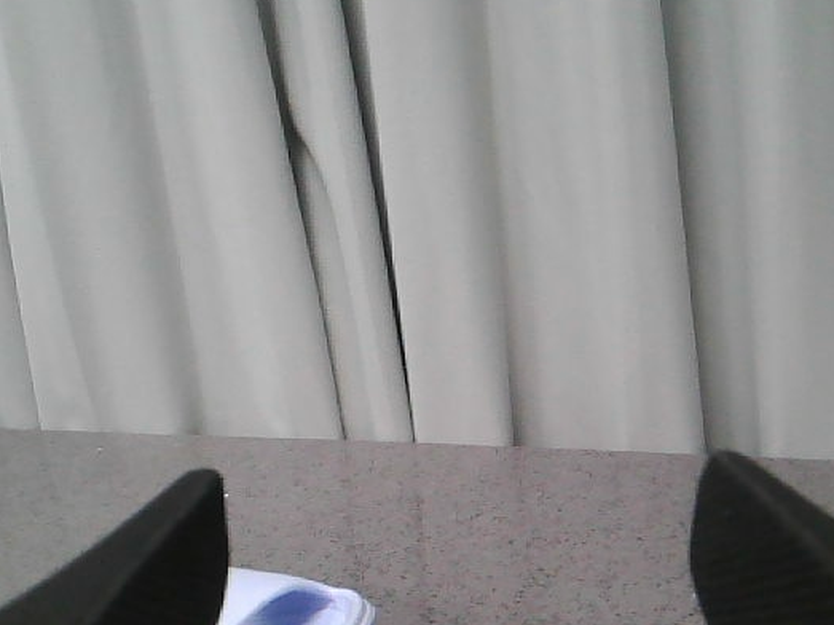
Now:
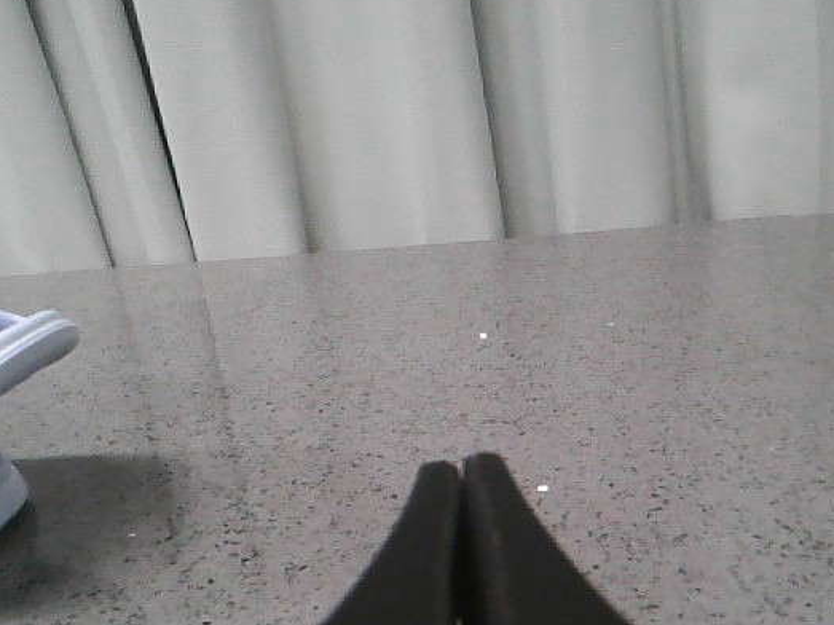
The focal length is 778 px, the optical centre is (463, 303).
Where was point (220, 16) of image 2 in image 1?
[460, 242]
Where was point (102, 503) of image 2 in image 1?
out of view
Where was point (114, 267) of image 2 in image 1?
[345, 439]
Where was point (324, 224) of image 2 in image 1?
[530, 417]
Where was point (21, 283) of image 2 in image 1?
[271, 448]
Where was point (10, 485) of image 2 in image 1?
out of view
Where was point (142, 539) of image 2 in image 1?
out of view
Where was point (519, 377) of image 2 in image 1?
out of view
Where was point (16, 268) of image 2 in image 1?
[266, 430]
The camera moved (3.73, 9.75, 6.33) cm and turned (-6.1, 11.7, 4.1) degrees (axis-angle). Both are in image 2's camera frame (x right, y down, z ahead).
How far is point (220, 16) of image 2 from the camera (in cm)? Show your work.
Match in image 1: (460, 242)
Lens distortion: small
Corrected for the turn = (460, 242) rotated by (6.1, -11.7, -4.1) degrees = (290, 161)
Shift in y = 161 - 16 = 145 px
Pixels from centre = 161 - 303 = -142 px
Depth = (focal length * move down - pixels from centre * move ahead) / shift = (778 * 9.75 - (-142) * 6.33) / 145 = (7585.5 - (-898.86)) / 145 = 8484.36 / 145 = 58.5 cm
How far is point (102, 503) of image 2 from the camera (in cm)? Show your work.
Match in image 1: out of view, so can't triangulate
Depth ≈ 32.0 cm
